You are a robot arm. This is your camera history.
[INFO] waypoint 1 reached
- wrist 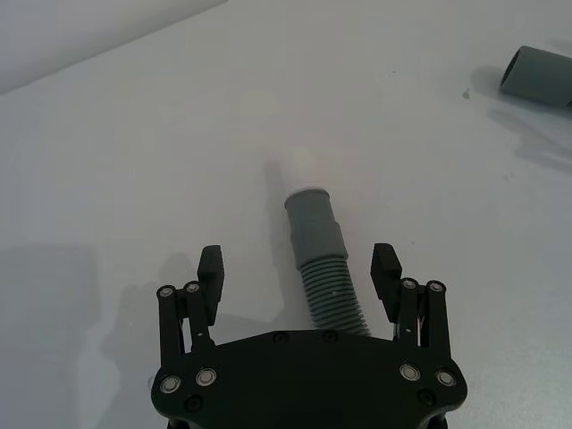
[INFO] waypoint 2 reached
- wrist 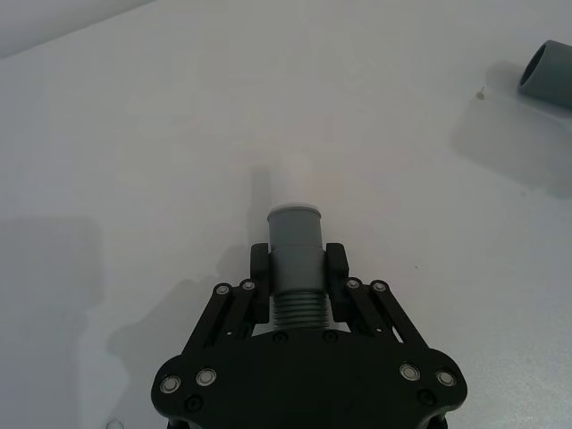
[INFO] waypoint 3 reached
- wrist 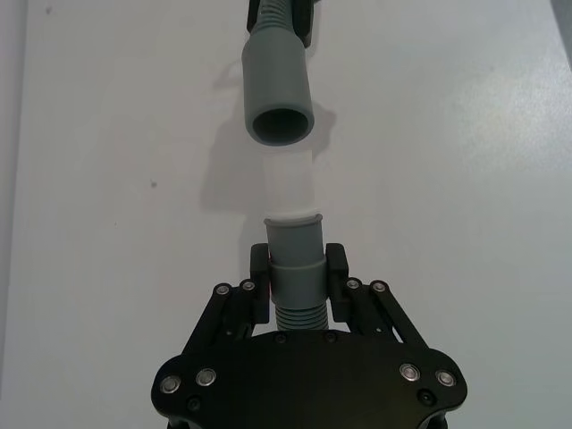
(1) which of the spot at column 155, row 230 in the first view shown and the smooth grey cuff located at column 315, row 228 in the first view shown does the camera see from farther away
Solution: spot at column 155, row 230 in the first view shown
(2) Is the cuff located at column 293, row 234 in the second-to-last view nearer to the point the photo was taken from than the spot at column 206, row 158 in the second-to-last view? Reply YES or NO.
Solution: YES
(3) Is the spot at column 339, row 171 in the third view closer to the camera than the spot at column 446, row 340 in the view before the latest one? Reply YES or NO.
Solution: NO
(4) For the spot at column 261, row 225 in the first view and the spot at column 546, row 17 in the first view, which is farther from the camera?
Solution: spot at column 546, row 17 in the first view
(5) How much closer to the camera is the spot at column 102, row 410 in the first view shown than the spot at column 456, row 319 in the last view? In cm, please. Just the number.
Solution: 4.7
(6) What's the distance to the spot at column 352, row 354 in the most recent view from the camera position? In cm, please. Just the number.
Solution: 10.1
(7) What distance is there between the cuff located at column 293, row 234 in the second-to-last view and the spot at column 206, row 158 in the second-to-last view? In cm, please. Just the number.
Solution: 8.0
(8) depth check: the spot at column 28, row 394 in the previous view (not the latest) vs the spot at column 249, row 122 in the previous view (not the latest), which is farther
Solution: spot at column 249, row 122 in the previous view (not the latest)
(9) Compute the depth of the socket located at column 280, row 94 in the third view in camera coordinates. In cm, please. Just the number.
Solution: 12.9
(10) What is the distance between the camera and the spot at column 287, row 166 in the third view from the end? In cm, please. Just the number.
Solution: 23.5
